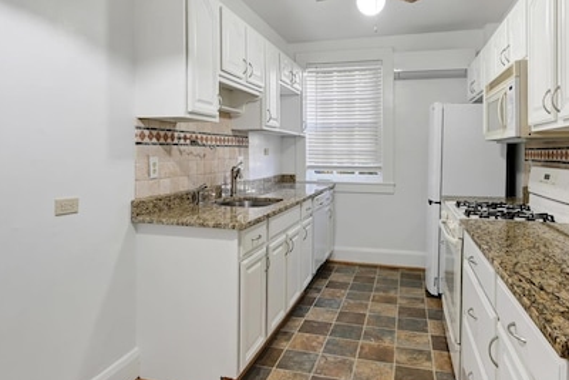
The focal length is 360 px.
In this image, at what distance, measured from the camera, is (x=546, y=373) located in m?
0.83

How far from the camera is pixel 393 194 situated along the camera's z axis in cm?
405

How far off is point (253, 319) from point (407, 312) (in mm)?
1444

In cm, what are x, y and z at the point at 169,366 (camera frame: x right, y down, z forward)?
(-61, 95, 216)

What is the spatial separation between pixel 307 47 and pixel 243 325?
10.6ft

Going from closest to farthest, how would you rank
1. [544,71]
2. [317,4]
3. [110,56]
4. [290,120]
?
[544,71] < [110,56] < [317,4] < [290,120]

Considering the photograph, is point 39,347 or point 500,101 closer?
point 39,347

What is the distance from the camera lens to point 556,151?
2262 millimetres

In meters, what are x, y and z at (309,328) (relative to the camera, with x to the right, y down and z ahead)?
(0.20, 0.99, 2.77)

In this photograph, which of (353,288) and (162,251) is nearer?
(162,251)

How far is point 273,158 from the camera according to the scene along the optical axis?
421cm

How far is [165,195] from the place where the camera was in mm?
2369

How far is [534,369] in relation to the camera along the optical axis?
909mm

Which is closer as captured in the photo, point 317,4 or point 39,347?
point 39,347

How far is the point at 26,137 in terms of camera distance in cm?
156

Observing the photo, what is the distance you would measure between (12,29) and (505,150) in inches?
132

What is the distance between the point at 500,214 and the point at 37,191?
92.9 inches

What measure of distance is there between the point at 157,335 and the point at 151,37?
1666 mm

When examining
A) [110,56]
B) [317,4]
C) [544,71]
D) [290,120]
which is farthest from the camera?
[290,120]

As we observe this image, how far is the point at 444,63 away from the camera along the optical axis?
140 inches

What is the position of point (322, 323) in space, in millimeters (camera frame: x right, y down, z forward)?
(301, 987, 2832)

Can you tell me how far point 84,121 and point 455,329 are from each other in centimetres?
225

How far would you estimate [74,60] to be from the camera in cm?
173
